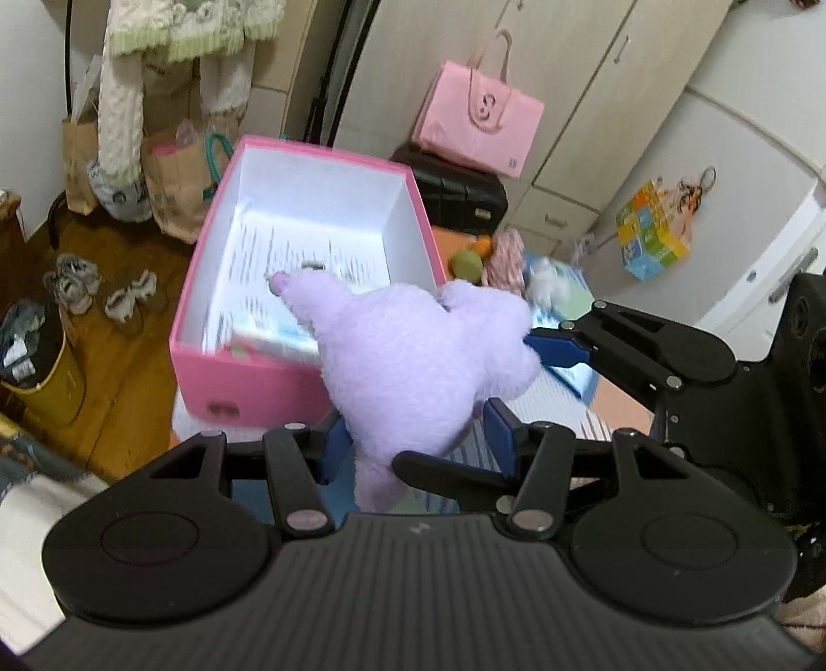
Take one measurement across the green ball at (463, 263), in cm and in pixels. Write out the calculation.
True size ≈ 4.3 cm
Endpoints: (451, 260), (482, 269)
Size in the image = √((482 − 451)² + (269 − 260)²) = 32 px
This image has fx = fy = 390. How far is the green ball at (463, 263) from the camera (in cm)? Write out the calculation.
Distance = focal length × true size ÷ size in the image = 390 × 4.3 ÷ 32 = 52.4 cm
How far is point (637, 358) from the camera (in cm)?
16.1
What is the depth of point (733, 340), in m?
0.86
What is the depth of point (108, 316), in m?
0.85
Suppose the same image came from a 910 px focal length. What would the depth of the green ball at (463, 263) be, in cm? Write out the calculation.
Distance = focal length × true size ÷ size in the image = 910 × 4.3 ÷ 32 = 122.3 cm
